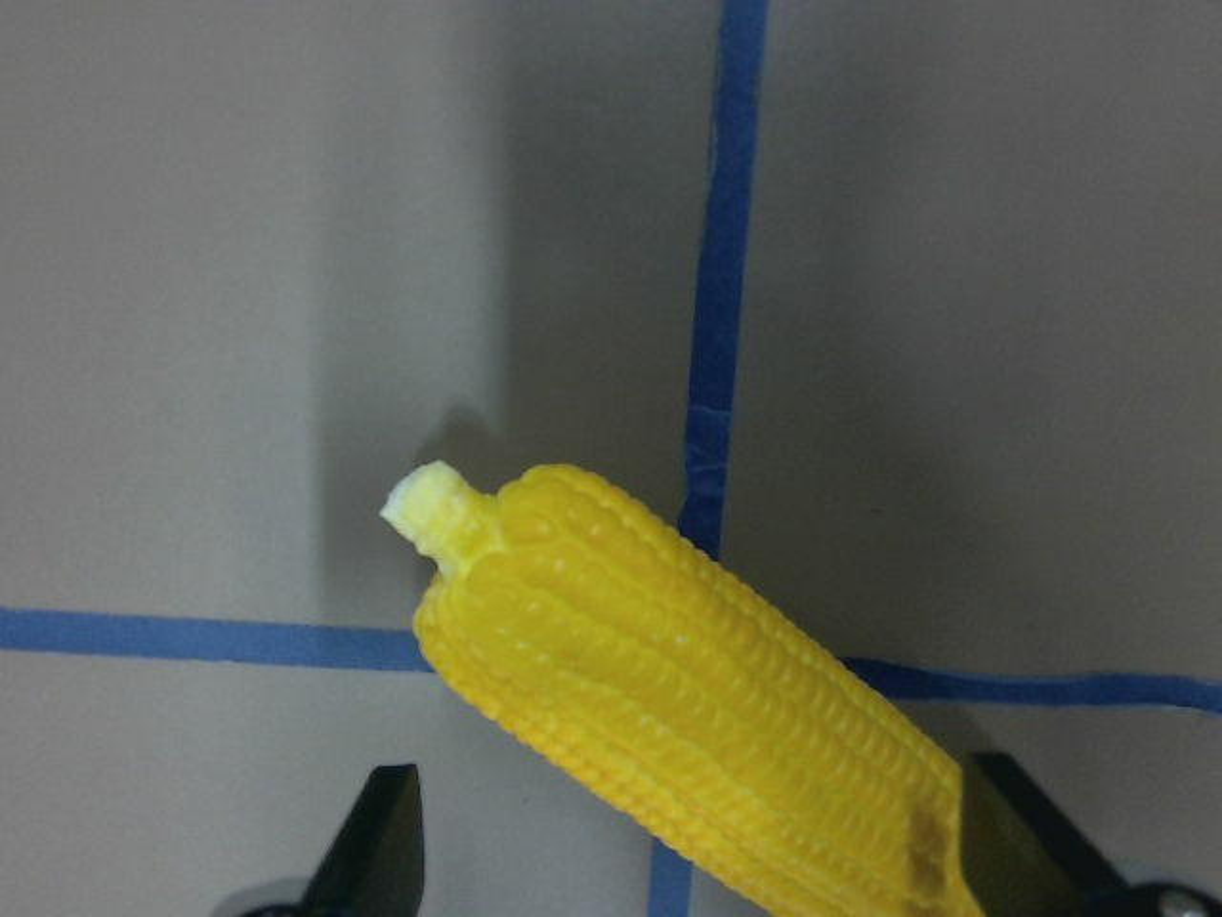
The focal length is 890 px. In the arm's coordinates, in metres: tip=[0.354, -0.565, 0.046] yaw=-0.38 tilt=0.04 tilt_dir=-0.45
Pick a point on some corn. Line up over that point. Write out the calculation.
Corn: at (688, 688)
Going straight down, the gripper lands at: (681, 765)
Gap right in the picture ≈ 0.002 m
Gap up in the picture ≈ 0.015 m
Picture right, in the arm's axes = (cos(yaw), sin(yaw)) = (cos(-0.38), sin(-0.38)) = (0.929, -0.371)
Picture up, in the arm's axes = (-sin(yaw), cos(yaw)) = (0.371, 0.929)
Move = gap right · picture right + gap up · picture up = 0.002 · (0.929, -0.371) + 0.015 · (0.371, 0.929) = (0.007, 0.013) m
Goal = tip + move = (0.354, -0.565) + (0.007, 0.013) = (0.361, -0.552) m
Length of the move = √(0.007² + 0.013²) = 0.015 m
Lined up to begin with (within 0.02 m)? 0.015 < 0.02, so yes
